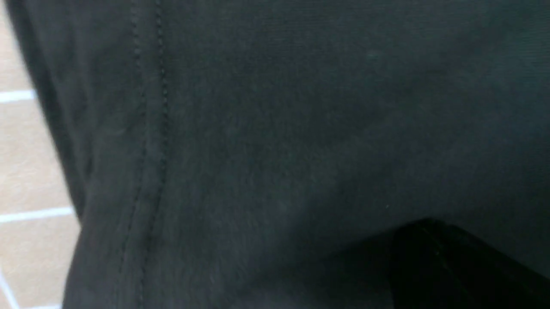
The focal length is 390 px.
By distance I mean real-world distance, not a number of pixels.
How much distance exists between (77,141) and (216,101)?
4.5cm

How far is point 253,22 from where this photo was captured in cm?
10.6

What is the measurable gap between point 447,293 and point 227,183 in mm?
62

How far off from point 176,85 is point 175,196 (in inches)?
1.24

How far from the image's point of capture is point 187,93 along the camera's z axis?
110 mm

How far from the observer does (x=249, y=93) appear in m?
0.110

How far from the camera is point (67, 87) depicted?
0.368 ft

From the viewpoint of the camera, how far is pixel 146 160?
111mm

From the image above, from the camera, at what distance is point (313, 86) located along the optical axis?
11.1 centimetres

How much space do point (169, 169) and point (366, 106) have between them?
59mm

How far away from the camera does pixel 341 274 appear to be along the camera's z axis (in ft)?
0.380

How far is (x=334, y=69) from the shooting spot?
0.360 ft

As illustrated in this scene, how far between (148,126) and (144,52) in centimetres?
2.1

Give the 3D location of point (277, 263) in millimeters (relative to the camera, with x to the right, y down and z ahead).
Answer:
(0, 30, 113)

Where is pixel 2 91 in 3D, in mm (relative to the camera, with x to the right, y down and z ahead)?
(-79, -20, 112)

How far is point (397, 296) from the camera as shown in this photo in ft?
0.330

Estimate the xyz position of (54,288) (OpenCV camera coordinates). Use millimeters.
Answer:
(-78, 46, 138)
